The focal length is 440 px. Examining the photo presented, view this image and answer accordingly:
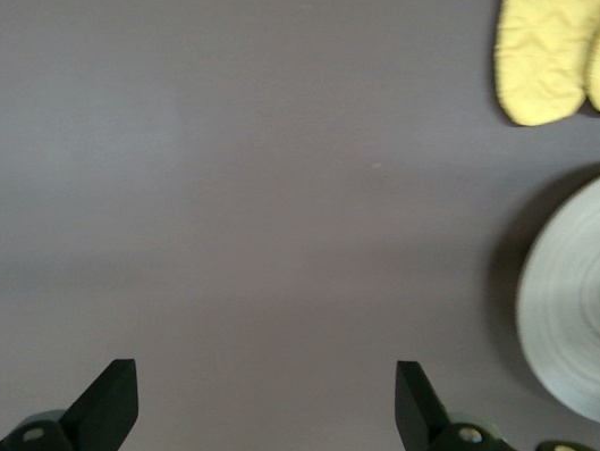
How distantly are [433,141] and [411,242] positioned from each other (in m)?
0.114

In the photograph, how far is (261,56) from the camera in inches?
18.03

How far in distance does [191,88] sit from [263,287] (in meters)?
0.231

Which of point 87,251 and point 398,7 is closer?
point 398,7

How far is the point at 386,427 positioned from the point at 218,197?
0.339 metres

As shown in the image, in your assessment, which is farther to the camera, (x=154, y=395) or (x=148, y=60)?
(x=154, y=395)

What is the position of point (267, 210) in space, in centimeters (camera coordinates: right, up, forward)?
(-3.6, 1.6, 48.4)

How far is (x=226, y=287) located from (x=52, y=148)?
0.241 metres

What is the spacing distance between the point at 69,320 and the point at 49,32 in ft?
1.028

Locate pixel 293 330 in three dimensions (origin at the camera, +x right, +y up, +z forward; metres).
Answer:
(-0.008, -0.120, 0.507)

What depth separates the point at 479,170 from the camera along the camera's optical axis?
0.486 meters

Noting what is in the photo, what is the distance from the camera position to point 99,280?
0.490m

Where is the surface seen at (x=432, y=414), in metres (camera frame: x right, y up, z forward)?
(0.035, -0.050, 0.117)

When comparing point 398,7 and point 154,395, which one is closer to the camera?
point 398,7

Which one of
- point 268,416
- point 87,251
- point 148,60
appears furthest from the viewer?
point 268,416

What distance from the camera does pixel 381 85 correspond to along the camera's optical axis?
1.533 feet

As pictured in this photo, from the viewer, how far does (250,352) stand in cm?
51.0

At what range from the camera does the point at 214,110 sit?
0.465 m

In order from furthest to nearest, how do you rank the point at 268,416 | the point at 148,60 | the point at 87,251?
the point at 268,416
the point at 87,251
the point at 148,60

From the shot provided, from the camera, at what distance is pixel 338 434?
0.530m

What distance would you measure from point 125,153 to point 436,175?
0.339 meters

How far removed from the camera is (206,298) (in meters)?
0.497

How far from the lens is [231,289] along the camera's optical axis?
0.496 meters
